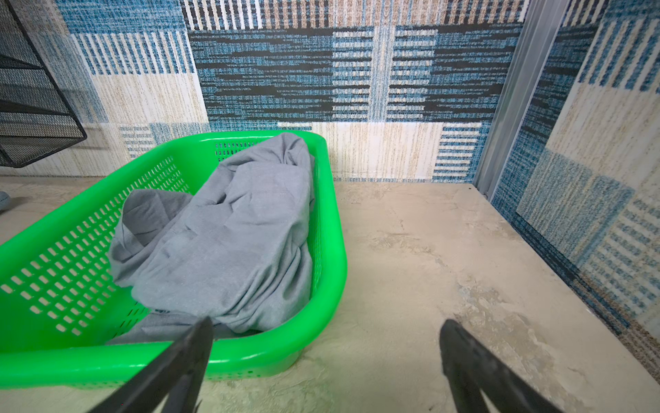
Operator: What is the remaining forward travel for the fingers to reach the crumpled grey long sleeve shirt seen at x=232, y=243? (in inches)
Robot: 5.9
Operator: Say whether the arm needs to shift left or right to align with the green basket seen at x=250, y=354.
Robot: left
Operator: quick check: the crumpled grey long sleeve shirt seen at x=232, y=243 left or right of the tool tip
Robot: left
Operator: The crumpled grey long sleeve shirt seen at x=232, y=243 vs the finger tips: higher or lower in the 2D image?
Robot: higher
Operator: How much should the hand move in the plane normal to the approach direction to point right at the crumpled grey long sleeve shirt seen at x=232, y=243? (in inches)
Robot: left 4.0 / down 2.5
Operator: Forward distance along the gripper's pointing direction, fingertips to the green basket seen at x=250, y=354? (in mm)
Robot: 14
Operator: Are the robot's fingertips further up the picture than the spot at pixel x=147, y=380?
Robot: yes
